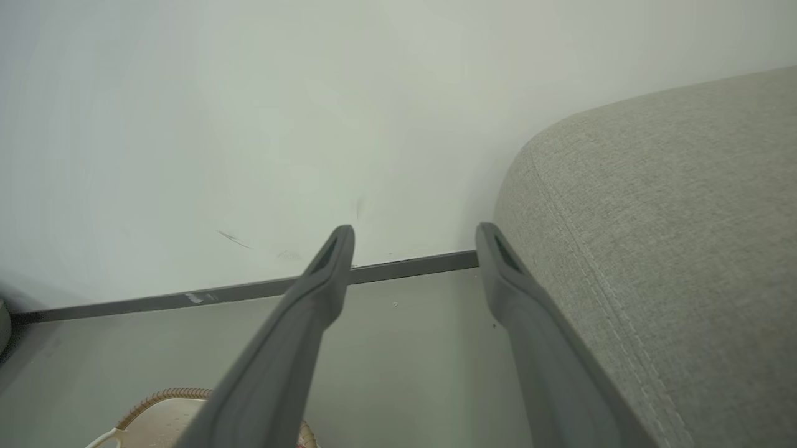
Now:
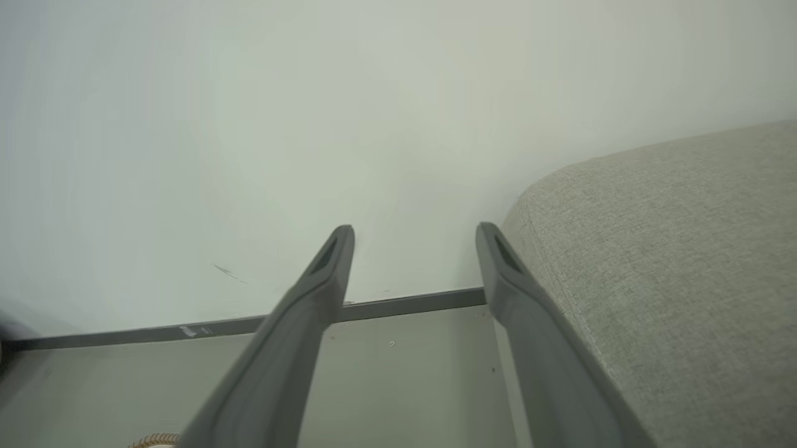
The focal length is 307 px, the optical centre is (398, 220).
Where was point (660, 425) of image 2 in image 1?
[665, 331]
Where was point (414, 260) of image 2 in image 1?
[416, 222]
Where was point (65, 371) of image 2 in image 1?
[74, 341]
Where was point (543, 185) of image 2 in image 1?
[549, 133]
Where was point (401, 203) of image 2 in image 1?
[404, 163]
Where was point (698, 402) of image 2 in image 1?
[701, 308]
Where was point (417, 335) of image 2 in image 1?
[420, 296]
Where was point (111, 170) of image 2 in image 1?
[110, 133]
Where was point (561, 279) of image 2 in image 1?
[567, 214]
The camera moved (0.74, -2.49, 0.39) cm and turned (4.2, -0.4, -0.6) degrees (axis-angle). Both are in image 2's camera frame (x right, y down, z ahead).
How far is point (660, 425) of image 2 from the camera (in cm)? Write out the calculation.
Same point in image 1: (665, 331)
Lens distortion: too large to triangulate
Depth by eye: about 11.5 cm
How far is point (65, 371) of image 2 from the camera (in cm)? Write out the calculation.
Same point in image 1: (74, 341)
Lens distortion: too large to triangulate
Depth by eye: about 68.1 cm
